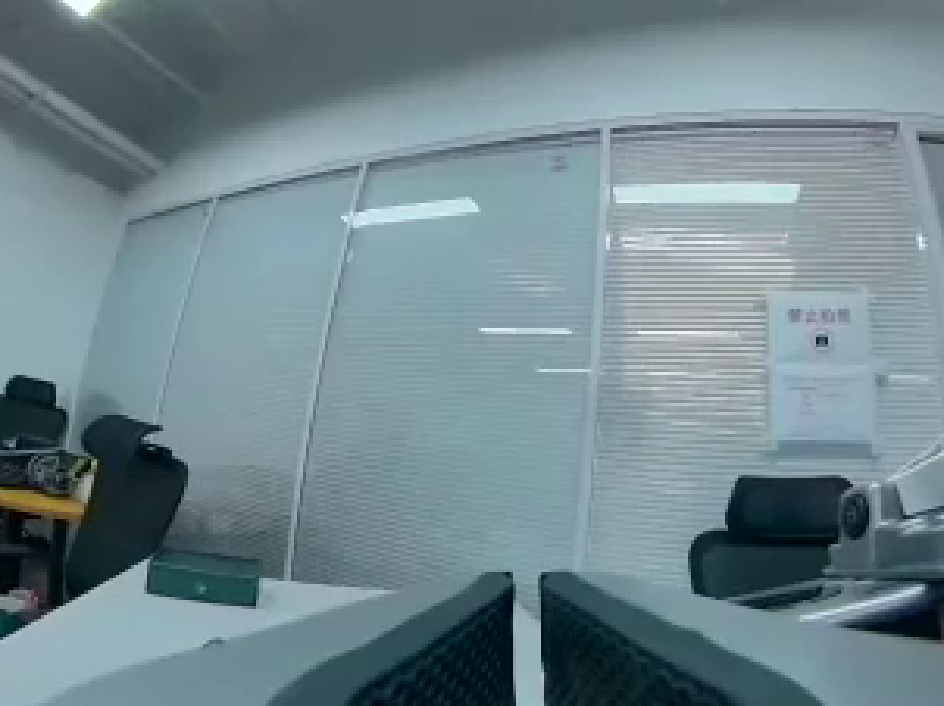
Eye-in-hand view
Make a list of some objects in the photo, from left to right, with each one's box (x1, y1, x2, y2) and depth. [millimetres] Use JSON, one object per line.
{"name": "dark green box", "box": [147, 550, 263, 606], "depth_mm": 798}
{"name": "black office chair", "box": [688, 475, 850, 600], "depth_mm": 1034}
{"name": "white paper sign", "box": [766, 287, 875, 369], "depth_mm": 1275}
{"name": "white paper sign", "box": [769, 365, 878, 447], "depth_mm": 1218}

